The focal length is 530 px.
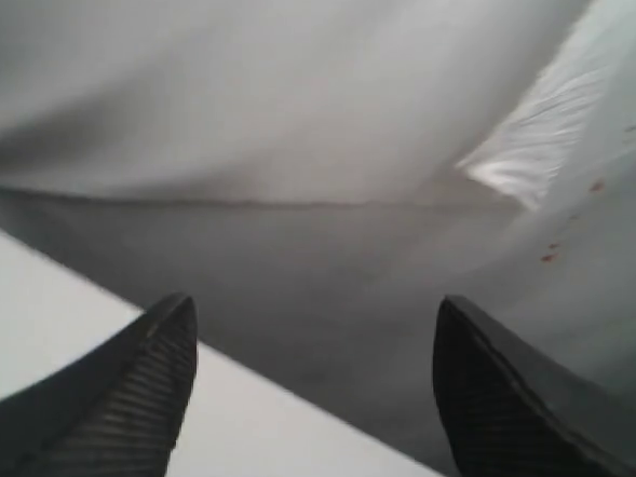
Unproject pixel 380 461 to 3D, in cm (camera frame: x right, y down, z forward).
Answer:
(6.7, 23.8, 58.9)

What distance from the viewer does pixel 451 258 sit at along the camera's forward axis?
76.7 centimetres

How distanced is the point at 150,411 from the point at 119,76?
30.21 inches

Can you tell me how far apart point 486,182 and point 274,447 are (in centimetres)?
39.5

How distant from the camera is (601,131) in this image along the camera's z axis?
1.981 ft

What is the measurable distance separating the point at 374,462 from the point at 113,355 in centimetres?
55.2

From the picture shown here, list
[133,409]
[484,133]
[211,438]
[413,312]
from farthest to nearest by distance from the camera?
[413,312], [484,133], [211,438], [133,409]

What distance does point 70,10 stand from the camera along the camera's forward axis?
0.72 metres

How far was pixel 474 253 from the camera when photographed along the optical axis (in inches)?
29.63

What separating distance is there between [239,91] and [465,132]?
12.15 inches

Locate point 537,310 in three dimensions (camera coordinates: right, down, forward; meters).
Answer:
(0.306, 0.100, 0.760)

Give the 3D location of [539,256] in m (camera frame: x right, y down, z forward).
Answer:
(0.295, 0.023, 0.722)

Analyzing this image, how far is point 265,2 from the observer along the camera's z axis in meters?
0.65

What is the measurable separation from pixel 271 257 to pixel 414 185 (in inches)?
10.36

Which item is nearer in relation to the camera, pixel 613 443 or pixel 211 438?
pixel 613 443

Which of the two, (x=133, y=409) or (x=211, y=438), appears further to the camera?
(x=211, y=438)

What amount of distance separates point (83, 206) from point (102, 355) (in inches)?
35.53

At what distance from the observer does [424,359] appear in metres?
0.85

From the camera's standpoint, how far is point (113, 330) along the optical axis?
616 mm

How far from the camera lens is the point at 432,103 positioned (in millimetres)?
652

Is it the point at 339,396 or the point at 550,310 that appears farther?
the point at 339,396

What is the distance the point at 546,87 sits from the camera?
22.95 inches

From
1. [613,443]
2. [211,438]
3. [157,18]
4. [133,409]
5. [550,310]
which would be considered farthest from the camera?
[550,310]
